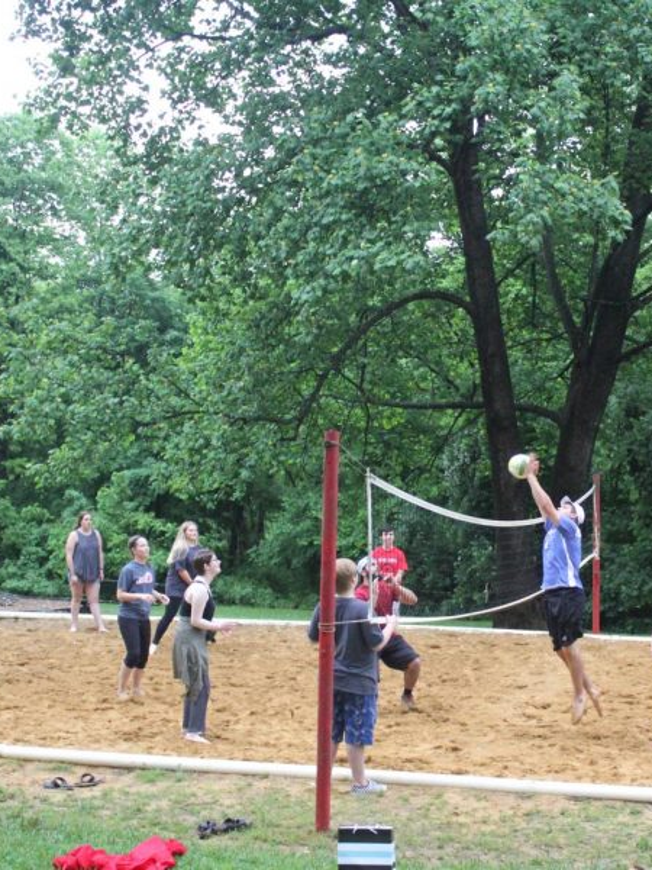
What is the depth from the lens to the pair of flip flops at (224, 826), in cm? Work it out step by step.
Opposite edges: (196, 832), (249, 820)
Real size across the line of sight: about 29.5 cm
Apparent size = sqrt((249 - 196)^2 + (832 - 820)^2) = 54 px
Focal length: about 1250 px
Distance = focal length * real size / apparent size = 1250 * 29.5 / 54 = 682.9 cm
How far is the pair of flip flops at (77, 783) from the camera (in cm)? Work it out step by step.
Opposite edges: (43, 786), (103, 779)
Real size across the line of sight: about 38.1 cm
Apparent size = sqrt((103 - 43)^2 + (786 - 779)^2) = 60 px
Distance = focal length * real size / apparent size = 1250 * 38.1 / 60 = 793.8 cm
